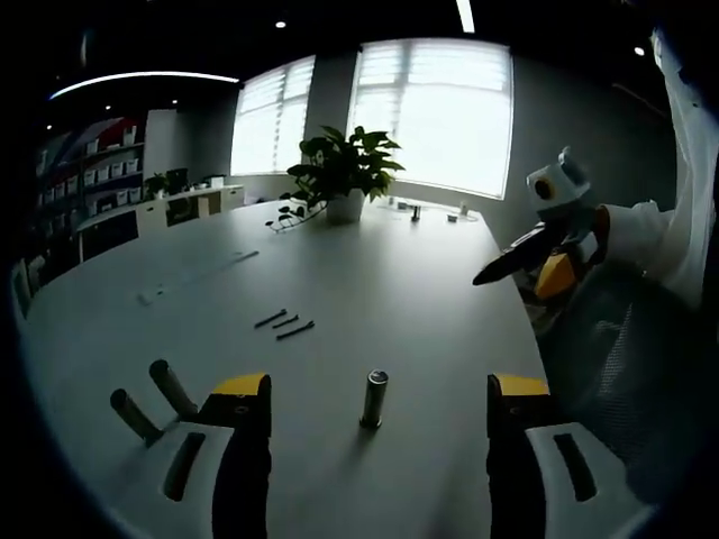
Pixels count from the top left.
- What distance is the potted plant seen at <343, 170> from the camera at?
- 30.2 in
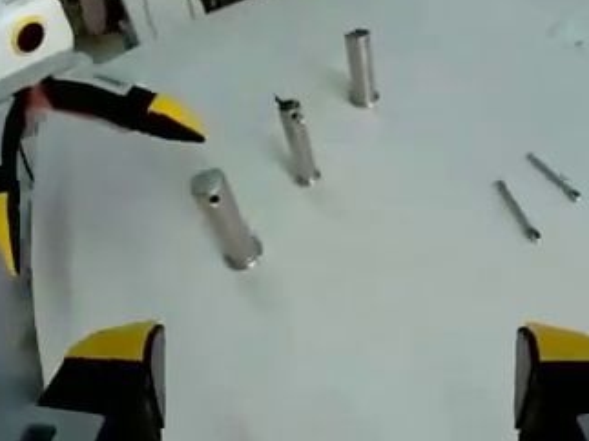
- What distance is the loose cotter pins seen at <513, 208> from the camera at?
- 8.5 in
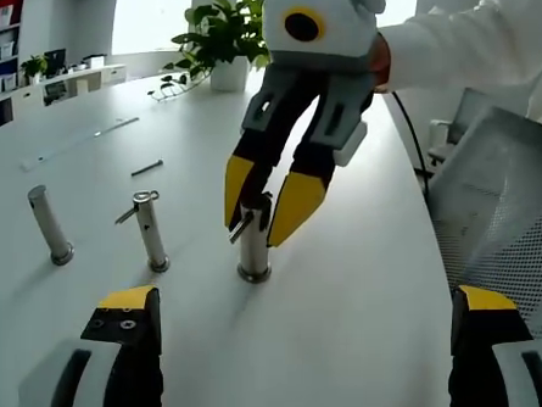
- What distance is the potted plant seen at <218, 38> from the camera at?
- 27.4 in
